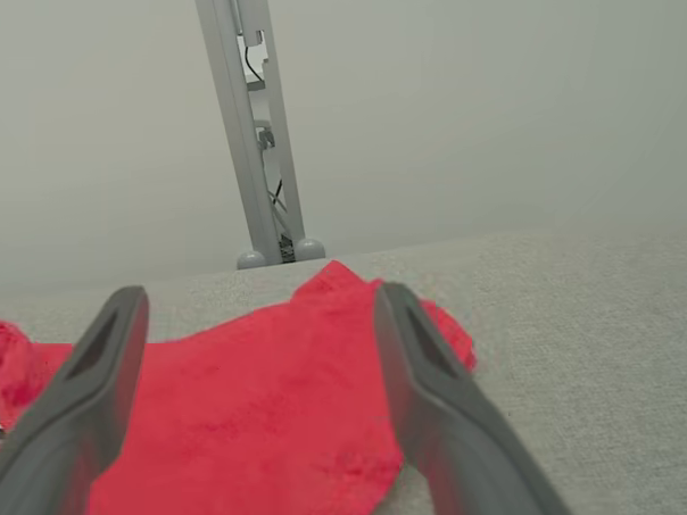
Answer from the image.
How far does the camera sit from pixel (200, 401)? Roughly is fine.
about 10 inches

How far does the camera sit from pixel (322, 384)? Roughly is fine.
about 10 inches

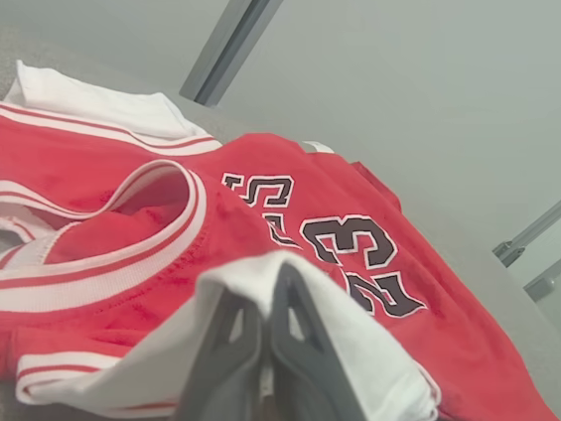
How far does the camera sit from pixel (295, 102)? Roughly is fine.
about 33 inches

How far does the camera sit from pixel (294, 47)? Roughly is fine.
about 30 inches

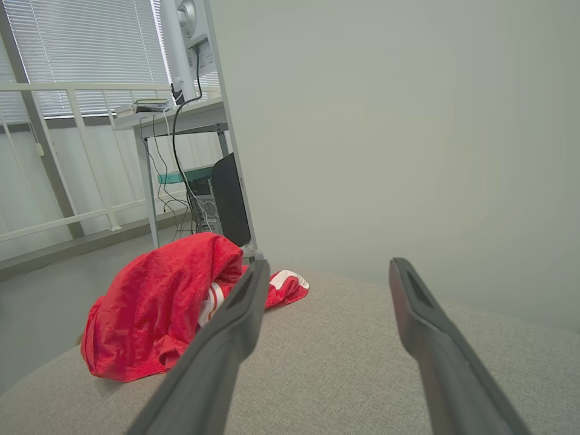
How far does the camera sit from pixel (87, 147)? Roughly is fine.
about 89 inches

How far does the camera sit from pixel (434, 55)? Roughly is fine.
about 22 inches

